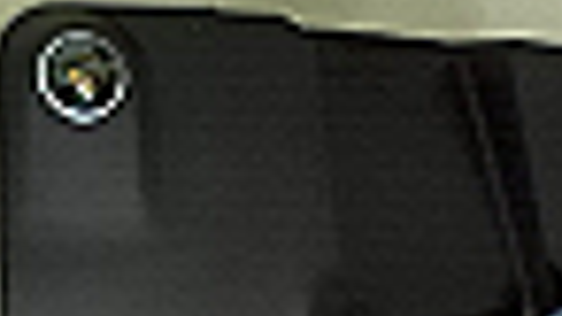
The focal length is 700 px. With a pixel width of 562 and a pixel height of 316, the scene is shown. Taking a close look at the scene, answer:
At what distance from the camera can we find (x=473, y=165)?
1.988 ft

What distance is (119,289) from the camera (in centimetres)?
42.0

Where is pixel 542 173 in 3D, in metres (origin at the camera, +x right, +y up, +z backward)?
(0.214, -0.013, -0.590)

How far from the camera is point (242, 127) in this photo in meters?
0.47

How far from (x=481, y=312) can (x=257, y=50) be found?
0.883ft

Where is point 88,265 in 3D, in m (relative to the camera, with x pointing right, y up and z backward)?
(-0.117, -0.066, -0.417)

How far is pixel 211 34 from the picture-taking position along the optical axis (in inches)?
18.94

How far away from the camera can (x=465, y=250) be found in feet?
1.87

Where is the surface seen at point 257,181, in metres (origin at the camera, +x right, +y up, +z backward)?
(-0.016, -0.016, -0.469)

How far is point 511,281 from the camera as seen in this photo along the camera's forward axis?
580 mm

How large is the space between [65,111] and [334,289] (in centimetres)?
20.8

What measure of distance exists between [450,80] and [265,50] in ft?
0.69

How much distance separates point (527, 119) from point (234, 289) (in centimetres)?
30.2

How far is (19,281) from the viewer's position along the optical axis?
40.1 cm

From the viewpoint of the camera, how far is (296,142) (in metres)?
0.49

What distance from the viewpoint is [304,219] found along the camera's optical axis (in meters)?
0.47

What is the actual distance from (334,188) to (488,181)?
0.16 meters

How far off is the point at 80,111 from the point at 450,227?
309mm
